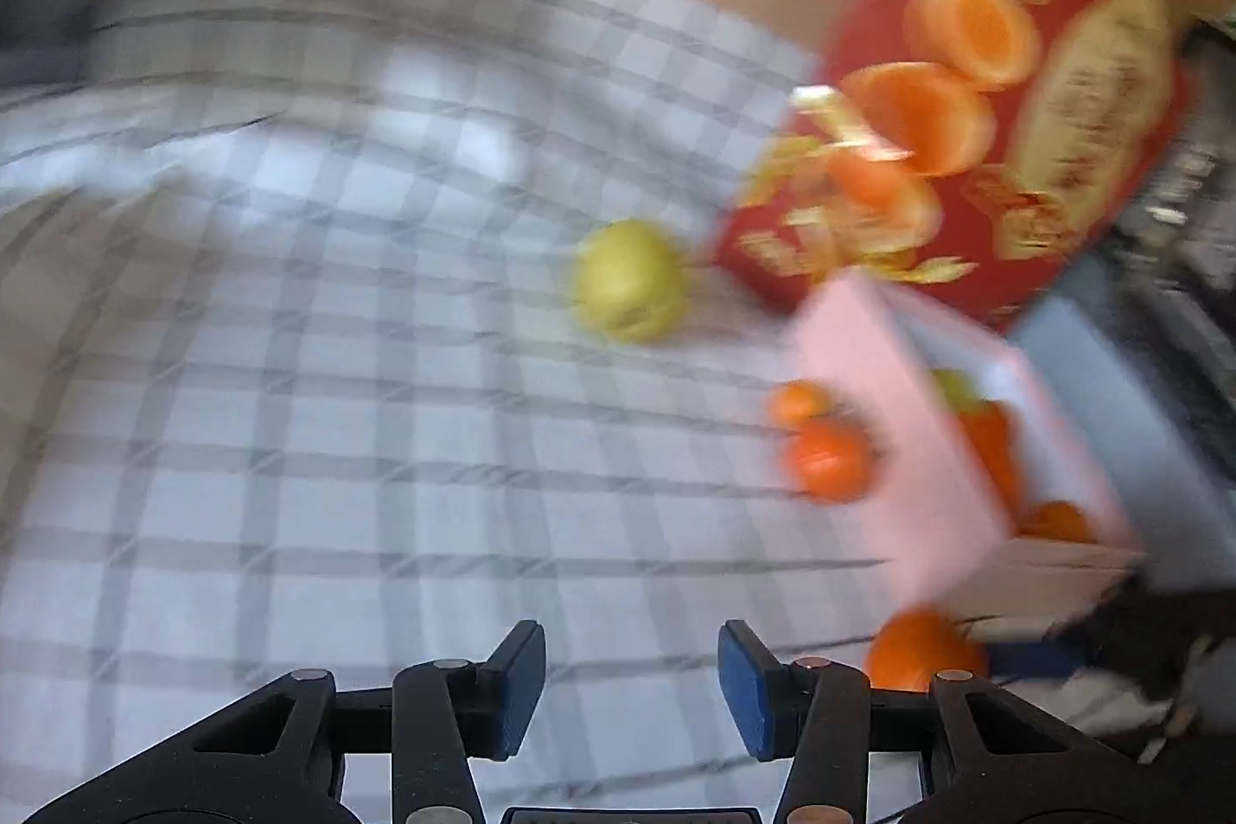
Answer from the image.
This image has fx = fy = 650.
A gripper closing on the yellow fruit at (628, 280) needs an opening of about 5.4 cm.
The yellow fruit at (628, 280) sits 28.1 cm from the camera.
